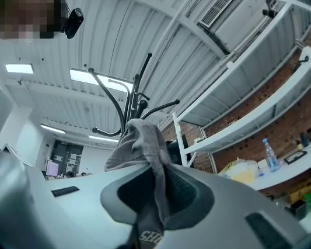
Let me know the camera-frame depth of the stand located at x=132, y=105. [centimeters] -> about 32.2cm
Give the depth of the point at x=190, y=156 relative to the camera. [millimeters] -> about 1024mm
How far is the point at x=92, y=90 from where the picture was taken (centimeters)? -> about 171.1cm
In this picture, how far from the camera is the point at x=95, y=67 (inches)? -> about 51.1in
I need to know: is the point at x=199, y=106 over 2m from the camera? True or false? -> false
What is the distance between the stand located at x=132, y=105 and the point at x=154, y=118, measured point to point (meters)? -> about 2.505m
